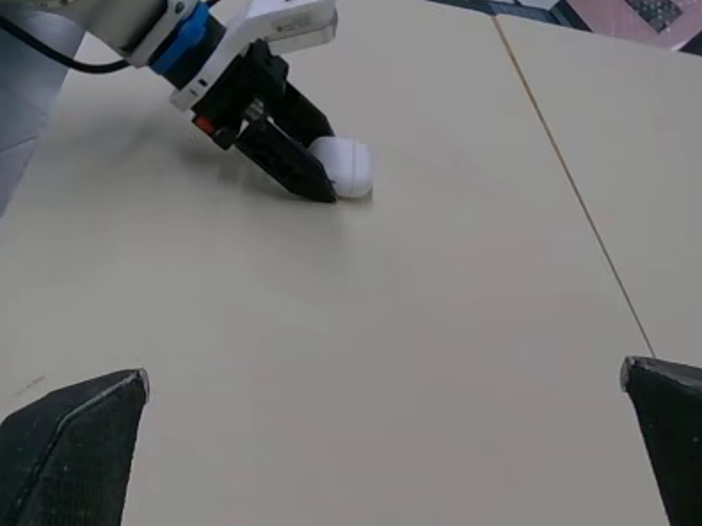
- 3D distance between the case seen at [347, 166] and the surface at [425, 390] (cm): 16.7
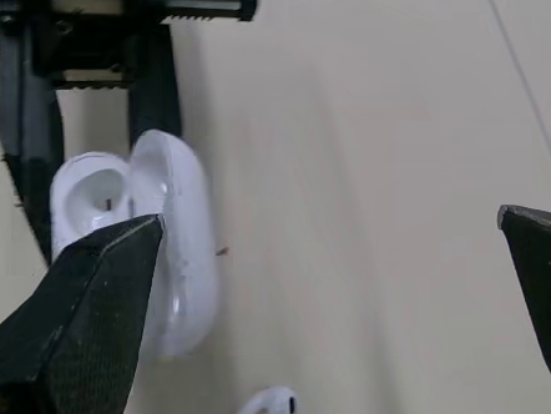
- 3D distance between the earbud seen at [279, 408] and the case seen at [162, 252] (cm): 13.7
